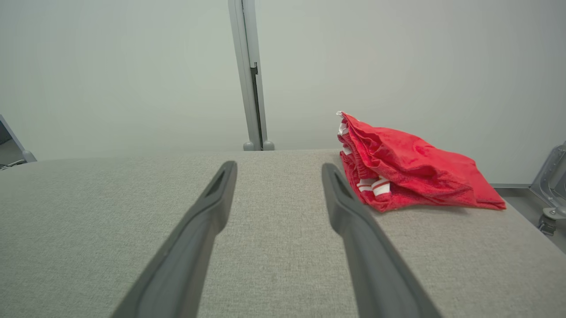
(1) Say the depth of the surface at [97, 290]. Roughly is fine. Spell it out.
Solution: twenty-one centimetres
(2) depth from camera for the surface at [329, 143]
Roughly is fine. Spell it out.
Solution: seventy-five centimetres
(3) Tell me how far into the scene the surface at [160, 221] sits, measured from the camera. Roughly is fine. Spell it out.
Solution: twenty-nine centimetres
(4) What's the range from the camera to the surface at [518, 273]? Roughly is fine. Spell it out.
Solution: twenty-one centimetres
(5) Range to the surface at [305, 64]? Roughly is fine. Spell it out.
Solution: sixty-two centimetres
(6) How far into the scene is the surface at [71, 67], counting from the camera? Roughly is fine. Spell it out.
Solution: sixty-eight centimetres
(7) what is distance of the surface at [101, 85] to the camera
Roughly is fine. Spell it out.
Solution: seventy centimetres
